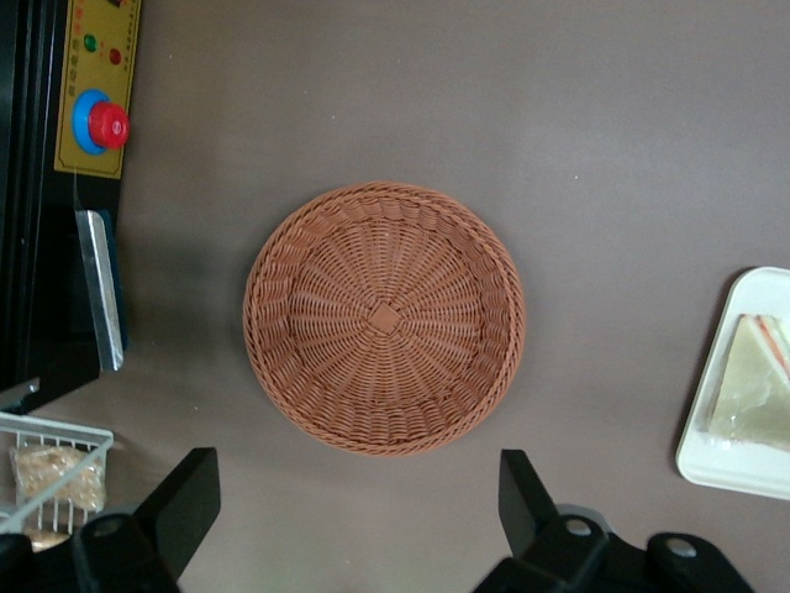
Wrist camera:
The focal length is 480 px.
Tell the distance of the fingers tips to the round reddish-brown wicker basket at [383, 316]. Measure in centimetres. A rough figure will do. Answer: about 37 cm
